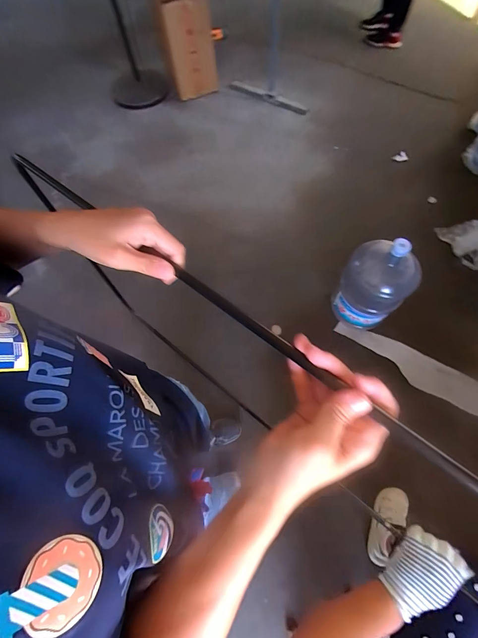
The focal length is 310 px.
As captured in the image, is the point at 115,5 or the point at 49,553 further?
the point at 115,5

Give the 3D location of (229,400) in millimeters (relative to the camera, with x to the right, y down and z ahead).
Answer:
(-24, 204, 775)

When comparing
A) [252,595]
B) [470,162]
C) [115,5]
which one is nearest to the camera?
[252,595]

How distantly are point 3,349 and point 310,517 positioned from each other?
4.304ft

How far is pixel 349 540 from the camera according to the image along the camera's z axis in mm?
1107

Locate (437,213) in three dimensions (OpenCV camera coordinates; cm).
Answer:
(109.6, -58.3, 171.2)

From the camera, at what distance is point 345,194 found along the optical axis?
1.808m

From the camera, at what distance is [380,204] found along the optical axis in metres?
1.805

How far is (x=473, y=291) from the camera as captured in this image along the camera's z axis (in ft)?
5.264

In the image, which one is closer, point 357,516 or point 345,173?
point 357,516

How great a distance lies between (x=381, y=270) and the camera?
1150mm

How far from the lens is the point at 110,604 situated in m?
0.184

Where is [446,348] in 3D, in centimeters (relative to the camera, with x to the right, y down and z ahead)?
(114.2, 16.0, 170.6)

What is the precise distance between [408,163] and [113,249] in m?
2.019

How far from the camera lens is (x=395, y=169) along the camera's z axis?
1.810 m

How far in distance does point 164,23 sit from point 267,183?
40.47 inches

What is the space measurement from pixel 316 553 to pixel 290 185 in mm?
1784

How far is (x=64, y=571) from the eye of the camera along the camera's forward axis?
0.164 meters

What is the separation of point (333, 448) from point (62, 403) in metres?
0.193

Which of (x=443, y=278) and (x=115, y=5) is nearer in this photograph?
(x=443, y=278)

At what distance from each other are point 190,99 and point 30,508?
2497mm

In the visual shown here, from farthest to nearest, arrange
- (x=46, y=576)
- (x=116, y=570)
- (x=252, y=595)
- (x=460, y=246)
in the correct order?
(x=460, y=246) → (x=252, y=595) → (x=116, y=570) → (x=46, y=576)

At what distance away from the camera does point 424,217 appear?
1.740 meters
